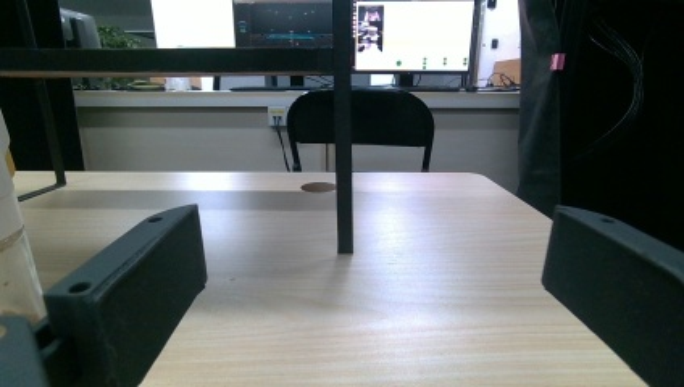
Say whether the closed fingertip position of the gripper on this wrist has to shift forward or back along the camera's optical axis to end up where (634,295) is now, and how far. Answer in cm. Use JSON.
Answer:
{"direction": "back", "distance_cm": 4.1}

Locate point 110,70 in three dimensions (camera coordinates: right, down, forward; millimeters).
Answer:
(-167, -89, 253)

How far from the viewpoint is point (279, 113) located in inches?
60.33

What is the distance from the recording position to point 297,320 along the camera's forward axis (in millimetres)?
195

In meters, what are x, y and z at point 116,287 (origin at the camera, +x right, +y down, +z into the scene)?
(-0.039, 0.016, 0.060)

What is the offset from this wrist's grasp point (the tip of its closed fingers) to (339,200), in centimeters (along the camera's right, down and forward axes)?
(-1.0, -0.1, 14.1)

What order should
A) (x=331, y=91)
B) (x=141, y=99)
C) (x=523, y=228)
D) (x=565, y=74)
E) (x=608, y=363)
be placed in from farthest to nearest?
(x=141, y=99), (x=565, y=74), (x=331, y=91), (x=523, y=228), (x=608, y=363)

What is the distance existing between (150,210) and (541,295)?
381 millimetres

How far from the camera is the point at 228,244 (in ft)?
0.979

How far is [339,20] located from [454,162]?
1.421 metres

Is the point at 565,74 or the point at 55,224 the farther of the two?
the point at 565,74

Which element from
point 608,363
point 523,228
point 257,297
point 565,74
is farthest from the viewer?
point 565,74

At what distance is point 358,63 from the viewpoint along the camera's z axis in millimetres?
1771

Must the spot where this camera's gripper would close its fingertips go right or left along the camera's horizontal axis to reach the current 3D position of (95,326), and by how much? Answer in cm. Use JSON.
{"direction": "left", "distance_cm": 4.8}

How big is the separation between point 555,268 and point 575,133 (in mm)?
1365

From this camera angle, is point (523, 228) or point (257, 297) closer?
point (257, 297)

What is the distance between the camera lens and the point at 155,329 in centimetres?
7.2

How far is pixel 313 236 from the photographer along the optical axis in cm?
31.7

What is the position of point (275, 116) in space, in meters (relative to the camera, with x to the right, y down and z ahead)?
(-0.289, -0.335, 1.537)

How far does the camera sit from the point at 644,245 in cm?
7.2

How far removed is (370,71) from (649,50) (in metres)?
1.079

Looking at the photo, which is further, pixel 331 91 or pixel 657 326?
pixel 331 91

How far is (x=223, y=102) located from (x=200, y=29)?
235.3 cm

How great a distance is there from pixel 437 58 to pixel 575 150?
79.2 cm

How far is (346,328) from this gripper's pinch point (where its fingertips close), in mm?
102

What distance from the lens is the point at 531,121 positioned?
127.0 centimetres

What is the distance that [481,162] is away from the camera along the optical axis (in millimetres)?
1554
